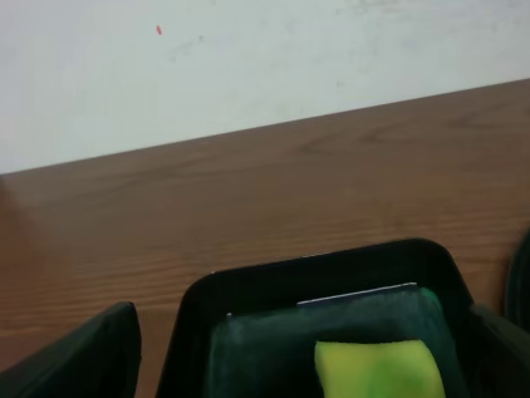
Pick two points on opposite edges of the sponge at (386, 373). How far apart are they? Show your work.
Physical size ≈ 6.8 cm
Edges: (318, 373), (440, 373)
Size in the image = 440 - 318 = 122 px
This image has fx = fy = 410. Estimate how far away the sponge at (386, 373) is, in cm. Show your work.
Distance from the camera = focal length × physical size / size in the image = 410 × 6.8 / 122 = 22.9 cm
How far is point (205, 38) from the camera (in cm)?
55.7
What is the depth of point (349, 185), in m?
0.451
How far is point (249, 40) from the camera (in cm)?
55.7
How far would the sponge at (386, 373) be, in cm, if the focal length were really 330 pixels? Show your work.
Distance from the camera = focal length × physical size / size in the image = 330 × 6.8 / 122 = 18.4 cm
